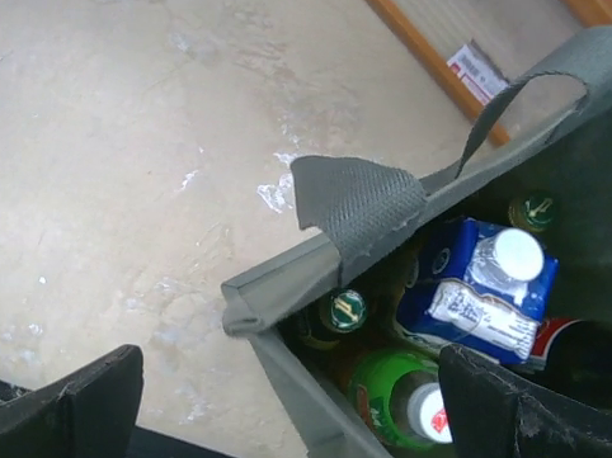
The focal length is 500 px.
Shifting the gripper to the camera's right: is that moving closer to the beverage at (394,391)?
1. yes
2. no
1
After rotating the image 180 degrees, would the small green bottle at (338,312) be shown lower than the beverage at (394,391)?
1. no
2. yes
2
